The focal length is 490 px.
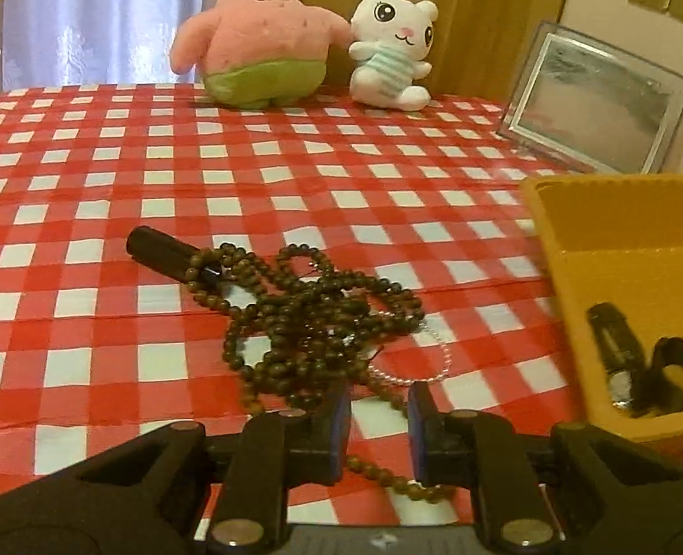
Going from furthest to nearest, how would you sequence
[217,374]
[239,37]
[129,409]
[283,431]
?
1. [239,37]
2. [217,374]
3. [129,409]
4. [283,431]

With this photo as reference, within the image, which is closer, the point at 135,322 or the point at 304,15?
the point at 135,322

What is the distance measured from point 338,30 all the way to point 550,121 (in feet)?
0.949

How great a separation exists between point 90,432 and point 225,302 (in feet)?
0.370

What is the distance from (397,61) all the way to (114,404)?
0.520 meters

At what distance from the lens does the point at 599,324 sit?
269 mm

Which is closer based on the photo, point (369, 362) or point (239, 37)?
point (369, 362)

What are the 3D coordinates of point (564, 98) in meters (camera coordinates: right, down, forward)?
(0.271, -0.222, 0.535)

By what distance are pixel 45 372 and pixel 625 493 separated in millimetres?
260

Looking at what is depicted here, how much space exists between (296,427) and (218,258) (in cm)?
21.6

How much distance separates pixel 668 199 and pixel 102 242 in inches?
17.89

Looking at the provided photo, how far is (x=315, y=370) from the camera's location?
0.792 ft

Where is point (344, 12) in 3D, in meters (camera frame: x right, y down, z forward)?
(-0.002, -0.362, 0.608)

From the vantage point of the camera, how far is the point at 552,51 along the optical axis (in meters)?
0.530

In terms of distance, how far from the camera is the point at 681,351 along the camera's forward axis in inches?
9.63

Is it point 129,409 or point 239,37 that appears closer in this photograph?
point 129,409

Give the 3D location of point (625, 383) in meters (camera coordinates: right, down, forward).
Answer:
(0.161, 0.062, 0.244)

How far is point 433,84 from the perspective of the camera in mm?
718

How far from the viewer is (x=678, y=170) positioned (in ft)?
1.689

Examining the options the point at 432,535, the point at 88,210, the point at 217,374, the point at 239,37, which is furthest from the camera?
the point at 239,37

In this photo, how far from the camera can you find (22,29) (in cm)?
109.3

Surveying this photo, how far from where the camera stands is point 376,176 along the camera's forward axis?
18.17 inches

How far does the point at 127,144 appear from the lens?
447 mm
